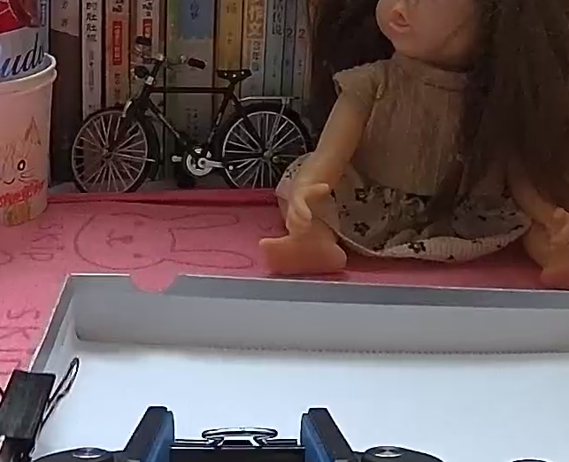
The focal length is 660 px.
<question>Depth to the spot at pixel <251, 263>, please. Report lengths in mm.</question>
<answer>384 millimetres</answer>
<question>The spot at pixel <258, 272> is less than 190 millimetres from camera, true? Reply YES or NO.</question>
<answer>NO</answer>
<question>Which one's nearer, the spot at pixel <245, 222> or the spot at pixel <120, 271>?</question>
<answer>the spot at pixel <120, 271></answer>
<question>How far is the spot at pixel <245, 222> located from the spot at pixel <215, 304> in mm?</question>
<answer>149 millimetres</answer>
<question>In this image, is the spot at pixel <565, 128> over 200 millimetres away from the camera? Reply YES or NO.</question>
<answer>YES</answer>
